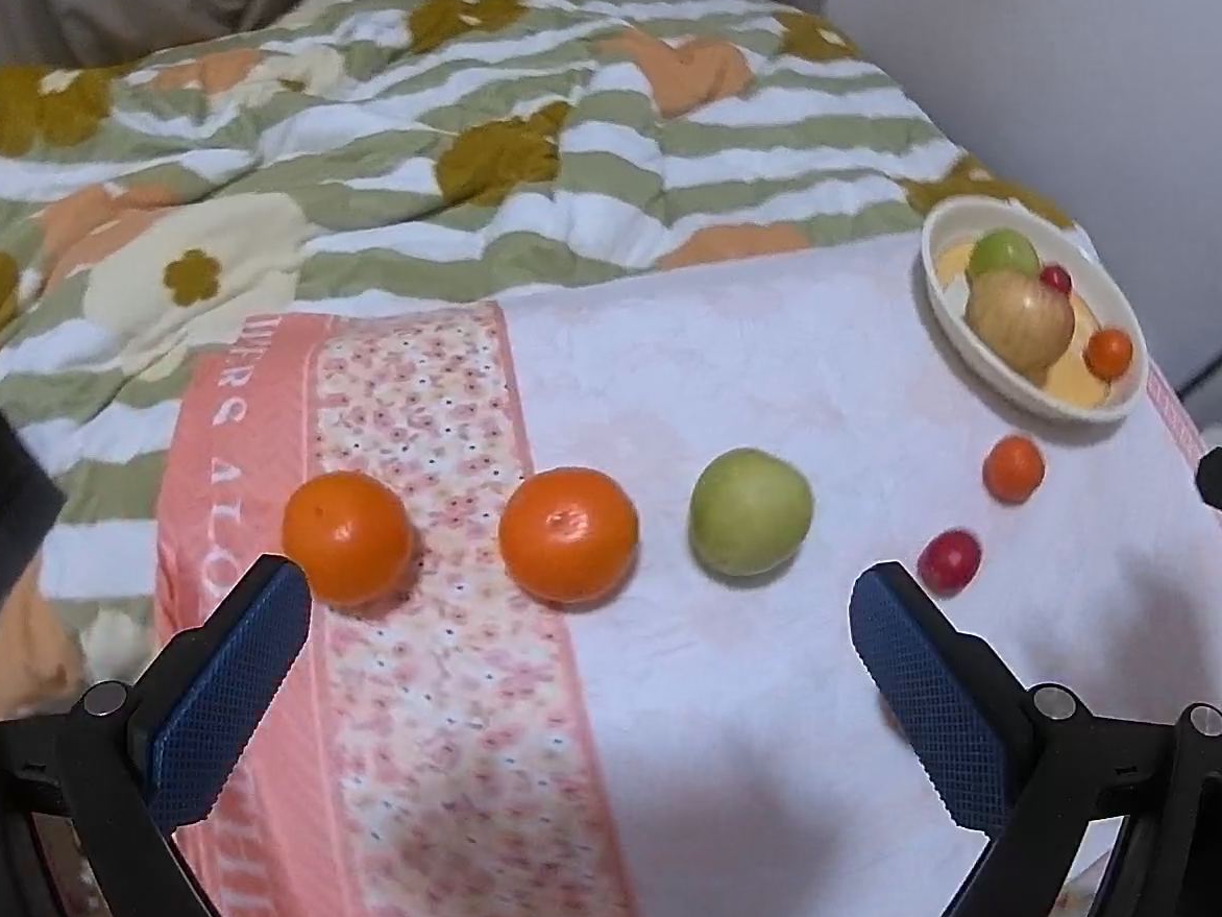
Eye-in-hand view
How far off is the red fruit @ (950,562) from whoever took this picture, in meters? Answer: 0.259 meters
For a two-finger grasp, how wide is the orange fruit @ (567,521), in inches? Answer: 2.2 inches
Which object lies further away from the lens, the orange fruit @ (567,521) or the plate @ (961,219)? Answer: The plate
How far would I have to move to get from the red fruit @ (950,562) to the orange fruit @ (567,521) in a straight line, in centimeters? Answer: 18.2 centimeters
